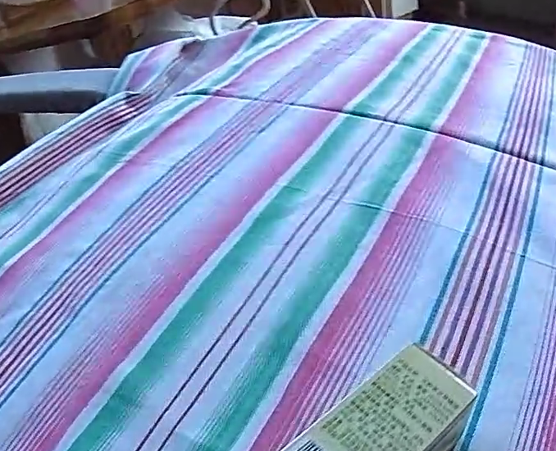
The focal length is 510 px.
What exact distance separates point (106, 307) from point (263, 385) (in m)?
0.092

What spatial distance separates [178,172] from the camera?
31.8 centimetres

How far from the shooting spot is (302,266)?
0.776 ft

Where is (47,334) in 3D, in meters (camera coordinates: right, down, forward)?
(-0.112, 0.049, 0.222)

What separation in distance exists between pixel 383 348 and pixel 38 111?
54.0 centimetres

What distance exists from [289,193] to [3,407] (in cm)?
18.5

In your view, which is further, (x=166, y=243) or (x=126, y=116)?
(x=126, y=116)

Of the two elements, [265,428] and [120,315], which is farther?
[120,315]

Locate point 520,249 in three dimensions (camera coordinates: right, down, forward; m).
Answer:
(0.122, 0.005, 0.234)

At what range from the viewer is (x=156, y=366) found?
0.655 ft

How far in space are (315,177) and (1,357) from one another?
19.8 centimetres

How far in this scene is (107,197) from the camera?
1.010ft

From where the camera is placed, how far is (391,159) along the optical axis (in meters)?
0.304

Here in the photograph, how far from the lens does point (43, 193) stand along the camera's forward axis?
32.8 centimetres

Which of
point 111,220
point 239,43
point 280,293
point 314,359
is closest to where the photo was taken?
point 314,359

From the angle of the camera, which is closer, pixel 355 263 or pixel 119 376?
pixel 119 376

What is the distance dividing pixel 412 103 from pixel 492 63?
138 mm

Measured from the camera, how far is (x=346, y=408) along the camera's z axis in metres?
0.143

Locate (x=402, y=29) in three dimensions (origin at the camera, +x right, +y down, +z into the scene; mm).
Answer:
(136, -222, 513)

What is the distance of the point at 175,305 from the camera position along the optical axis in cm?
22.7

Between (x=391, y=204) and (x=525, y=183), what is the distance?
89 mm

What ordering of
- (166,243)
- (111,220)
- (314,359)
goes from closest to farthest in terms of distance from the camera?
(314,359) < (166,243) < (111,220)

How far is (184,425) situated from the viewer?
17.7cm
